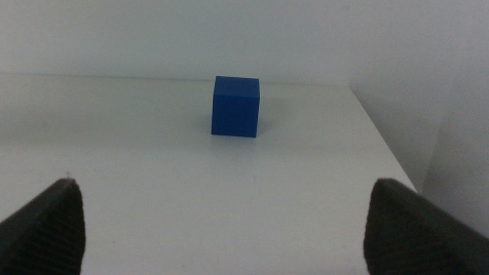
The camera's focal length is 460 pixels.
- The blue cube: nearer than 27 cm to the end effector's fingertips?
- no
